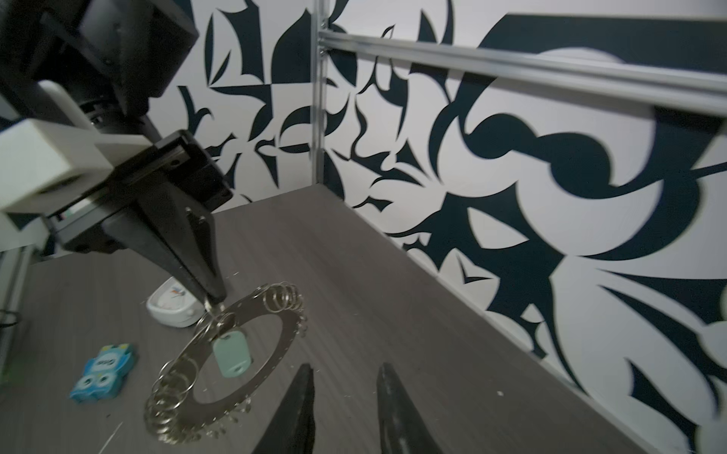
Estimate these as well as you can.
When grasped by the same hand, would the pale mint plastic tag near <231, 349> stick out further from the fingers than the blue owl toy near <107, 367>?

No.

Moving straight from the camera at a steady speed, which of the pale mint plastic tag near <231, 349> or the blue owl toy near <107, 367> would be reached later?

The blue owl toy.

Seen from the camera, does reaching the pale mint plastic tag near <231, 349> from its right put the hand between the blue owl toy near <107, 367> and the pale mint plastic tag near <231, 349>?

No.

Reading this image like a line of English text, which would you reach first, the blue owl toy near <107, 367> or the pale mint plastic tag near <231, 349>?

The blue owl toy.

